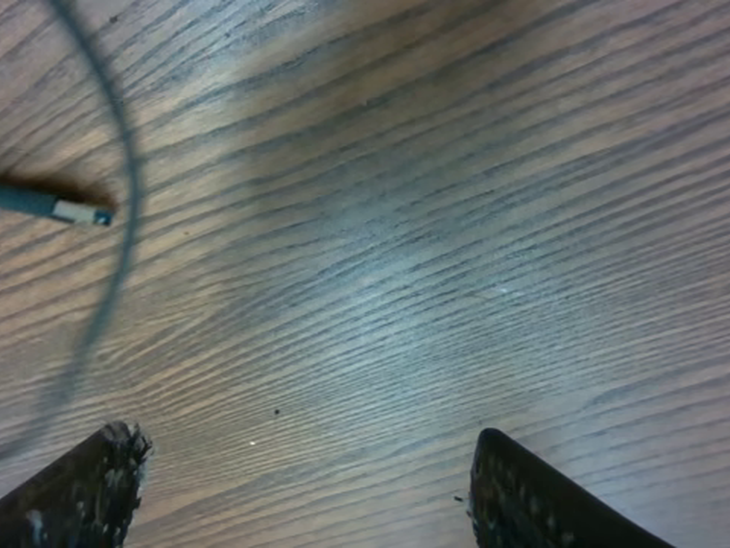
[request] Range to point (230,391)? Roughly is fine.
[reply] 20 cm.
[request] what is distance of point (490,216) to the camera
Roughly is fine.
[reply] 15 cm.
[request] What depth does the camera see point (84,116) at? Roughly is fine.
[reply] 14 cm.
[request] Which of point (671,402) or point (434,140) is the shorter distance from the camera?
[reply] Point (434,140).
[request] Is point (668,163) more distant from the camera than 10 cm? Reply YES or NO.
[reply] YES.
